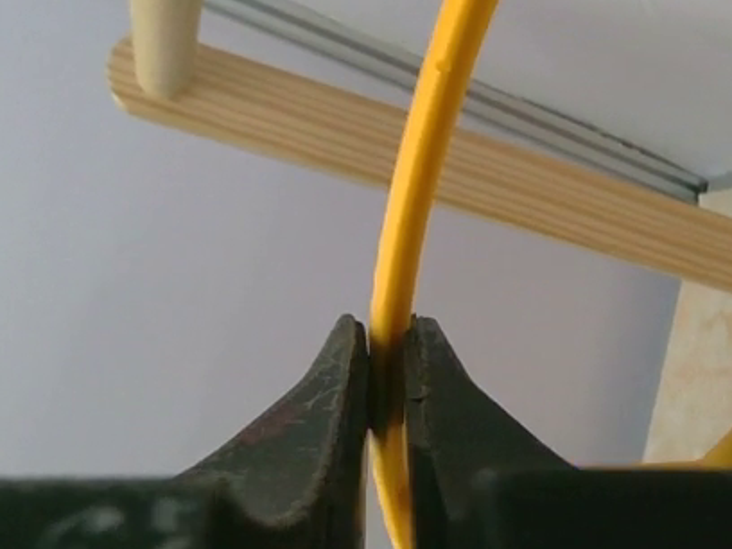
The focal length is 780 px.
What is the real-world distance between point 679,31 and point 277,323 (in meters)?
0.459

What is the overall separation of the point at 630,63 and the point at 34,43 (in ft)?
1.844

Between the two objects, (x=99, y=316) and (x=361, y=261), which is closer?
(x=99, y=316)

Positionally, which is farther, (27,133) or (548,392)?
(548,392)

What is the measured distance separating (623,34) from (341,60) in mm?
290

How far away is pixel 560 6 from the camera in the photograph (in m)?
0.645

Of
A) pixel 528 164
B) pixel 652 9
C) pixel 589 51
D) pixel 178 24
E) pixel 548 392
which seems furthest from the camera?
pixel 548 392

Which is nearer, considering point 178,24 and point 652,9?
point 178,24

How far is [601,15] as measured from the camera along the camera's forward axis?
2.093 feet

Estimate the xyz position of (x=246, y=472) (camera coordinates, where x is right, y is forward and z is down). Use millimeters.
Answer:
(-11, 78, 19)

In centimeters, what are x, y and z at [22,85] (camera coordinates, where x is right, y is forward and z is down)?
(-32.0, 73.5, -17.8)

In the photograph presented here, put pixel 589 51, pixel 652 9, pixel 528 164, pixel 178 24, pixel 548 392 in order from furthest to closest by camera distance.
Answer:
pixel 548 392 → pixel 589 51 → pixel 652 9 → pixel 528 164 → pixel 178 24

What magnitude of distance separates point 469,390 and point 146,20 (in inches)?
9.94

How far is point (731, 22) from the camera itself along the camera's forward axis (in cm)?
59.1

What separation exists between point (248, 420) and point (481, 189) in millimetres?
410

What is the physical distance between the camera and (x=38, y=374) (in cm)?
72.4

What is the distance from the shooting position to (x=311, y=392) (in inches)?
4.10

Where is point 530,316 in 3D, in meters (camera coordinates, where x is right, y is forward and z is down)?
(0.182, 0.849, 0.045)

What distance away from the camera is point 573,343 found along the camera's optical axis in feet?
2.816

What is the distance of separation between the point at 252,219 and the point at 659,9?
425 mm

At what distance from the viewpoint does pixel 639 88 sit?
742mm

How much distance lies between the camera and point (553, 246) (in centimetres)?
86.1

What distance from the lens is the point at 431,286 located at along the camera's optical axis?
2.699ft
